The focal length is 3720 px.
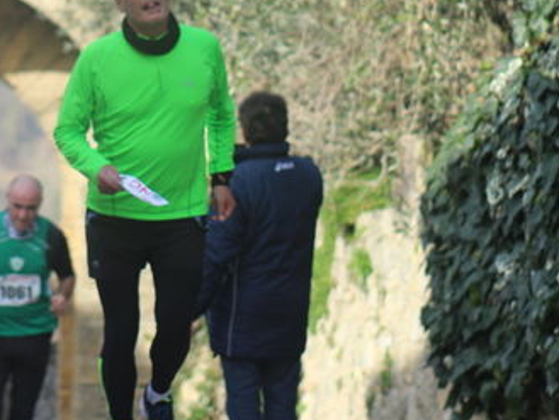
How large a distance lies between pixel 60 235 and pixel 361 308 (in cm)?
401

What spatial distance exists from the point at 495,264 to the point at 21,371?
3.84 m

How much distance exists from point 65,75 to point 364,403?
1418cm

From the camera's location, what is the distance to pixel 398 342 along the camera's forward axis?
68.0ft

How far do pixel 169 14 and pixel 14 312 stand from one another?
670cm

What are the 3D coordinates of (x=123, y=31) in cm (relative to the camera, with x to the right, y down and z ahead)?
(-49, -56, 1173)

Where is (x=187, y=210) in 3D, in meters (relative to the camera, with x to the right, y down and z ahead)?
(-0.29, 0.00, 11.81)

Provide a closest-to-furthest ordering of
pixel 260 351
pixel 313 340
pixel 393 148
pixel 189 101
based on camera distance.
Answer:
1. pixel 189 101
2. pixel 260 351
3. pixel 393 148
4. pixel 313 340

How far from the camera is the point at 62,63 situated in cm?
3565

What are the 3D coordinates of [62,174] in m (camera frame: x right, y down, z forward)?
(-2.15, -0.35, 36.69)

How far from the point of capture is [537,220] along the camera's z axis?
14.5m

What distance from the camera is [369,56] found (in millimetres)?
19890

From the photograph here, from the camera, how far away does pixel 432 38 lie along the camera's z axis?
19.1 meters

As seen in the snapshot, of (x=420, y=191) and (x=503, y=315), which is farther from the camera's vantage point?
(x=420, y=191)

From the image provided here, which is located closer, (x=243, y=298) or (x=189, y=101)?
(x=189, y=101)

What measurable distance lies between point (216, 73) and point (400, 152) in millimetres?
8300

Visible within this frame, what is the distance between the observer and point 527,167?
15083mm

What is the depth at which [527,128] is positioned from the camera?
15026 mm

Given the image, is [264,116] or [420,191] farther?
[420,191]

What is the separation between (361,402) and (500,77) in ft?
19.7

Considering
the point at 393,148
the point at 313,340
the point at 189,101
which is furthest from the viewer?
the point at 313,340

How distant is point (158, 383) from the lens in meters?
12.2

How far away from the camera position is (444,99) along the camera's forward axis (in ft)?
63.4
